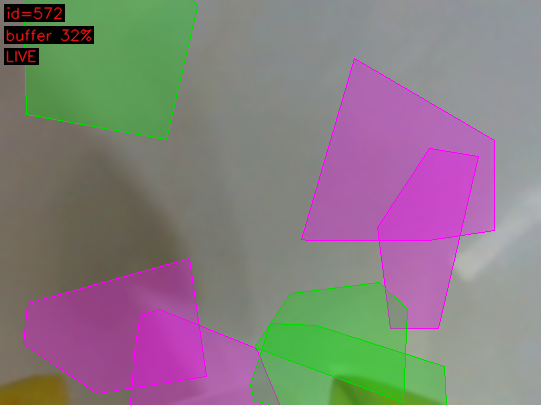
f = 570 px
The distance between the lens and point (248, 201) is 0.094 metres.
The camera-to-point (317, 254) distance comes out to 0.097 metres.
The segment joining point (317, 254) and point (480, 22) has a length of 0.043 metres.
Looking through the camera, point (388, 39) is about 0.085 metres away.
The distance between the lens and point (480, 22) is 0.085 metres.
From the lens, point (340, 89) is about 0.088 metres away.
